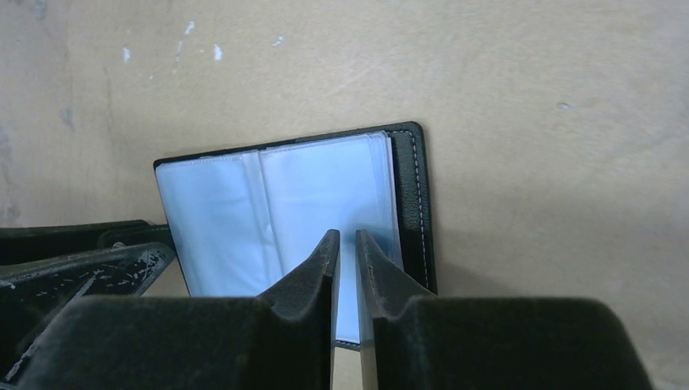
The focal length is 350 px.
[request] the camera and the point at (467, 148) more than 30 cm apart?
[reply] no
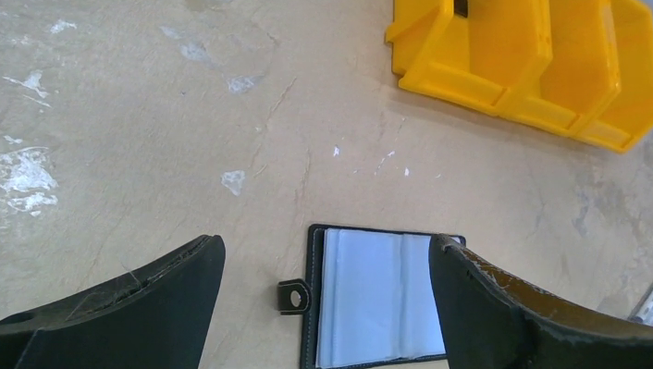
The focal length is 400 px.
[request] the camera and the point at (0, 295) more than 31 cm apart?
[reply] no
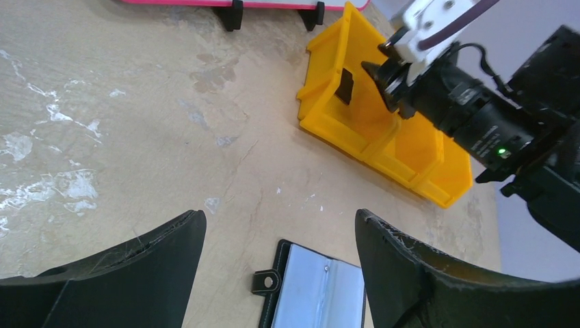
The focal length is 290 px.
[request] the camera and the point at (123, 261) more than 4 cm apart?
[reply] yes
